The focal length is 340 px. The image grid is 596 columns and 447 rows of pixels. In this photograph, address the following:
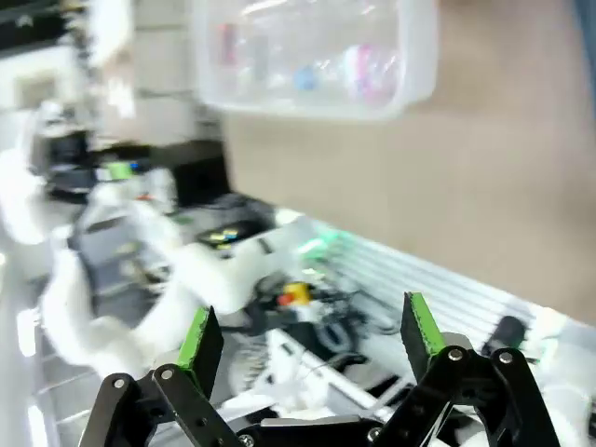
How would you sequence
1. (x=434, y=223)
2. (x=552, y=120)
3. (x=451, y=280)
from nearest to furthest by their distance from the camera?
(x=552, y=120), (x=434, y=223), (x=451, y=280)

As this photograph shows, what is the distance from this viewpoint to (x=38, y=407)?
2.674 meters

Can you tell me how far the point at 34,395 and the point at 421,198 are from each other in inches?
177.16

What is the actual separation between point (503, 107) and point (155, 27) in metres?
3.118

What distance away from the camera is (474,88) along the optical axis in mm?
407

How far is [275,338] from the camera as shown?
1.184 metres

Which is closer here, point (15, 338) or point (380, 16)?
point (380, 16)

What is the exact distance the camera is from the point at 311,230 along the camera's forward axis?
984 millimetres

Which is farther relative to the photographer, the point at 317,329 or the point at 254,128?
the point at 317,329

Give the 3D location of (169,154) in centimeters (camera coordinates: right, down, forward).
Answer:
(-86.9, -52.0, 213.5)

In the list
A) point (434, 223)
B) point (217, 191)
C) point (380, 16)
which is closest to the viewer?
point (380, 16)

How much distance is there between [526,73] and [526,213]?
19.8 cm

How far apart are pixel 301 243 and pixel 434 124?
0.552m

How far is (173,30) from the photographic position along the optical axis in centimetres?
258.2

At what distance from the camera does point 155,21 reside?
8.067ft

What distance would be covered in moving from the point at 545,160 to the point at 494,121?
0.297 ft

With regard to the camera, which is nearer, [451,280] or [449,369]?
[449,369]

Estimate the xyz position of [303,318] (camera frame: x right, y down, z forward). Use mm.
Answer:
(17, 316, 1202)

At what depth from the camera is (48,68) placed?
4017 millimetres

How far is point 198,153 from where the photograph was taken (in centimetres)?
204.9

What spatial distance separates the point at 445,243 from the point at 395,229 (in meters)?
0.104

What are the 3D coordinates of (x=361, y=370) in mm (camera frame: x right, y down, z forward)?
(206, 452, 1021)

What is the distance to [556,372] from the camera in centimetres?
42.0
